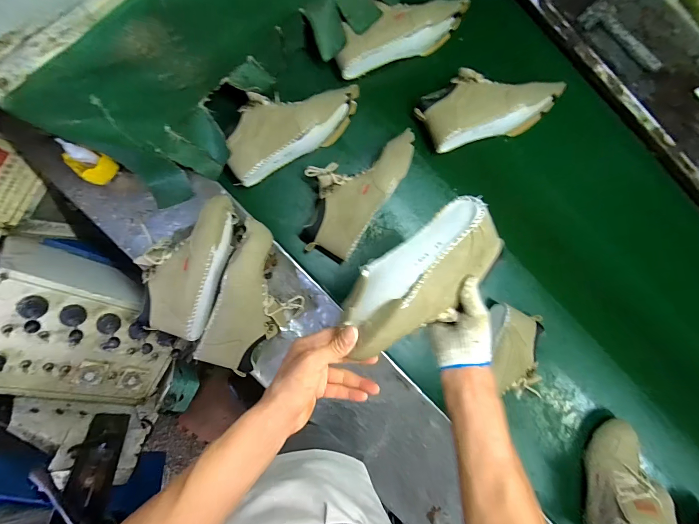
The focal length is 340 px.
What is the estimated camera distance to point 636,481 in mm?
724

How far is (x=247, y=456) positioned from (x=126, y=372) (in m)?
0.538

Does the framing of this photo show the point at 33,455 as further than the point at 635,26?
No

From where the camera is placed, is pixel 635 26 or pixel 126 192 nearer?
pixel 126 192

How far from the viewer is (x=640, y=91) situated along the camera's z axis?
0.817 metres

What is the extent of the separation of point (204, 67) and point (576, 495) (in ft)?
3.908

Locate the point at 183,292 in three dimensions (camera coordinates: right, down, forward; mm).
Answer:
(-293, 54, 605)

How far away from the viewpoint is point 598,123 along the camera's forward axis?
0.874 m

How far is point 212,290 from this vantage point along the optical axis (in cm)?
64.2

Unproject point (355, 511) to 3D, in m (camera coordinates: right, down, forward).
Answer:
(0.007, 0.309, 0.422)

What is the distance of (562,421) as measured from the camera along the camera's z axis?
803 mm

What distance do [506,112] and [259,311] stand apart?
636 millimetres

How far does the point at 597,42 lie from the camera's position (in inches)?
29.71

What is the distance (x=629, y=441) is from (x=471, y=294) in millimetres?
648

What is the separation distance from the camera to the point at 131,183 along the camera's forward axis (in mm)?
685

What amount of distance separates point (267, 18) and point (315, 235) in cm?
40.6

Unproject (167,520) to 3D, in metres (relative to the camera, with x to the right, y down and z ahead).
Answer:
(-0.158, 0.226, 0.298)

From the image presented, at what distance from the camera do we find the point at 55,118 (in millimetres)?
470

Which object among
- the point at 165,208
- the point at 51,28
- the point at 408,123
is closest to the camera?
the point at 51,28

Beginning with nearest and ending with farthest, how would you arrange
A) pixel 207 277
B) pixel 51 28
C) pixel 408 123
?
pixel 51 28, pixel 207 277, pixel 408 123

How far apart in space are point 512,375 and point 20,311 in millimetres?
922

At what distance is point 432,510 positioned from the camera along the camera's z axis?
0.728 m
